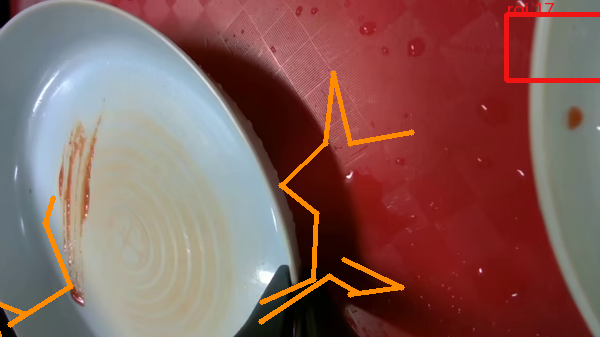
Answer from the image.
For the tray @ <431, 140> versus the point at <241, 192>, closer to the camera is the tray @ <431, 140>.
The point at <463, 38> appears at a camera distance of 7.2 centimetres.
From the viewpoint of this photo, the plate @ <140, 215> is 12.7 centimetres away.
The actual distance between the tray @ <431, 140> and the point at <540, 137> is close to 2.2 centimetres.
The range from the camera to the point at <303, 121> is 9.4 centimetres.
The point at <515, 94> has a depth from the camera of 6.8 centimetres.
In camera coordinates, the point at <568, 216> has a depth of 6.2 centimetres.
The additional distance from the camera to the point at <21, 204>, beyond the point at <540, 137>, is 10.2 centimetres.
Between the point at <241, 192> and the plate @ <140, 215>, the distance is 5.5 centimetres.
